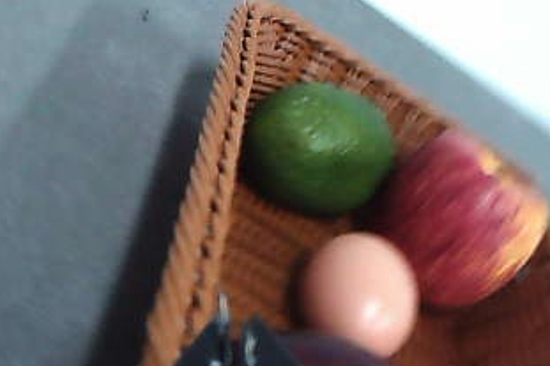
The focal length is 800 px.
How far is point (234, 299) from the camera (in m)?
0.306
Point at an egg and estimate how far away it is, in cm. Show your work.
Pixel: (358, 294)
Opposite edges: (307, 265), (415, 312)
Span in pixels = sqrt((415 - 307)^2 + (312 - 265)^2) = 118 px
Actual span: about 4.4 cm
Depth = focal length * actual span / span in pixels = 800 * 4.4 / 118 = 29.8 cm
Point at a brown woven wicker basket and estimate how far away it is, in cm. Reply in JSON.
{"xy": [524, 347], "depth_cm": 35.3}
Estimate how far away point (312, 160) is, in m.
0.341
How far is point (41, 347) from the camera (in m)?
0.253
